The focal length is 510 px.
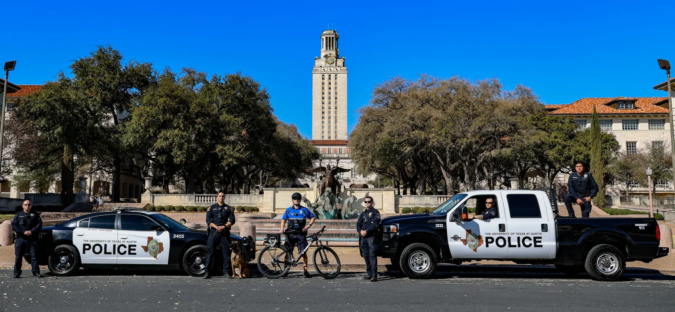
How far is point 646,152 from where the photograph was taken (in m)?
61.0

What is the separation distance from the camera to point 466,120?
41.6 meters

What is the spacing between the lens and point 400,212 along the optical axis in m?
40.0

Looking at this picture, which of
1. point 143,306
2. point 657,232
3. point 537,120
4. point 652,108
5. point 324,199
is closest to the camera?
point 143,306

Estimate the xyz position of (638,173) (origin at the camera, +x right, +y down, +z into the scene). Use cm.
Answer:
(3092, 182, 5272)

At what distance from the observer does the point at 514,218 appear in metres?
10.3

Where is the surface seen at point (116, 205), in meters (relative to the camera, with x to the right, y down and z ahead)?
(-17.63, 3.97, 40.97)

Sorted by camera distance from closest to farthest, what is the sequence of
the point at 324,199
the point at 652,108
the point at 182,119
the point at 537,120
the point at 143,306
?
the point at 143,306 → the point at 324,199 → the point at 182,119 → the point at 537,120 → the point at 652,108

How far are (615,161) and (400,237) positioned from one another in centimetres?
5271

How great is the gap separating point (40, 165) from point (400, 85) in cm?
3160

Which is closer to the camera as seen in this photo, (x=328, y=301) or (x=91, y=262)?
(x=328, y=301)

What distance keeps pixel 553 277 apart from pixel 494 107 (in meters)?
33.8

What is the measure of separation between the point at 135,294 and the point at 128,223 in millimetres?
2776

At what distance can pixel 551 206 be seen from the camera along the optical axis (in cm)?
1043

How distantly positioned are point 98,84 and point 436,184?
143ft

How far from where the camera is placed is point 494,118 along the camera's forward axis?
40750 mm

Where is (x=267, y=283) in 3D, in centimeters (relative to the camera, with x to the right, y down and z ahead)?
(-132, 240, 965)

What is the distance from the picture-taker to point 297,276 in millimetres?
10609

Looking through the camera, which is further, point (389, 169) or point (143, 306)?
point (389, 169)

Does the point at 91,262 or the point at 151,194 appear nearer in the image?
the point at 91,262

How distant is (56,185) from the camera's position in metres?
61.2

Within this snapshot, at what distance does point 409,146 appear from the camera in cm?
4347

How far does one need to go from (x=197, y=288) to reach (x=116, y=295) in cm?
131
